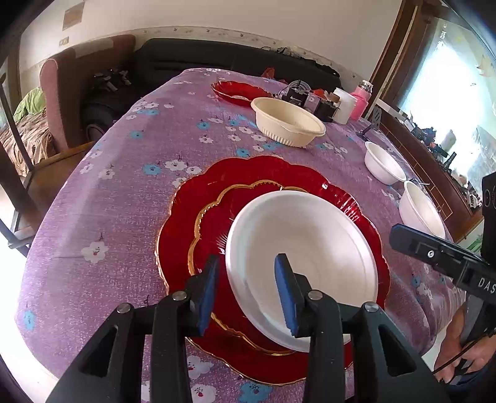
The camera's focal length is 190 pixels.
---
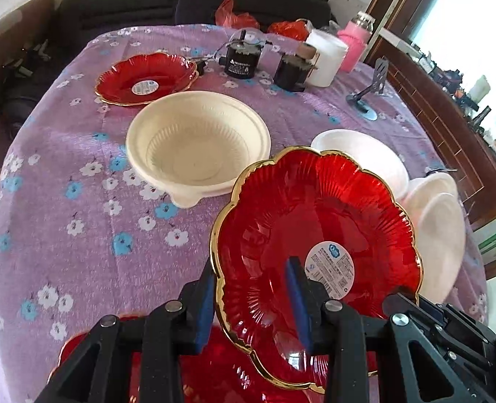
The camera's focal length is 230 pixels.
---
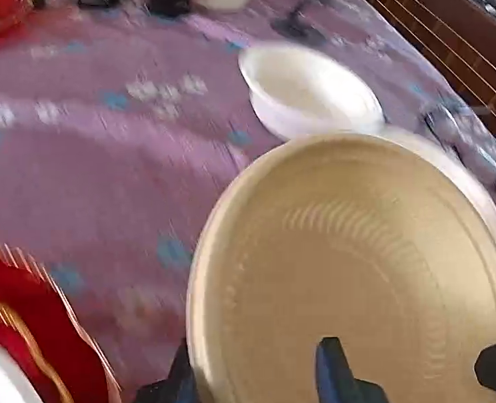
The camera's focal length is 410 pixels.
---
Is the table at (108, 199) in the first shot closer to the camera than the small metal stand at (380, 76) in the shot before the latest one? Yes.
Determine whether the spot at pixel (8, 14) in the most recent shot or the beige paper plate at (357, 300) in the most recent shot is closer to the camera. The beige paper plate at (357, 300) in the most recent shot.
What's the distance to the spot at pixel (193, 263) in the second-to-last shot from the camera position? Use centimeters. 19.7 cm.
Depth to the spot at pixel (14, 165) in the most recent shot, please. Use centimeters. 25.6 cm.
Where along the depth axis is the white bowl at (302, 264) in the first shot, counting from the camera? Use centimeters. 15.4 cm.
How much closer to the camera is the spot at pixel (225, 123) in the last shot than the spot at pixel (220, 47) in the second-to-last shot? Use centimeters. 5.4 cm.
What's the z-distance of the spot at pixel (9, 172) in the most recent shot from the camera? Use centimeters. 25.1 cm.
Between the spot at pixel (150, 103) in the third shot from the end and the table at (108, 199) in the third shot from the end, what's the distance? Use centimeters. 24.4 cm.
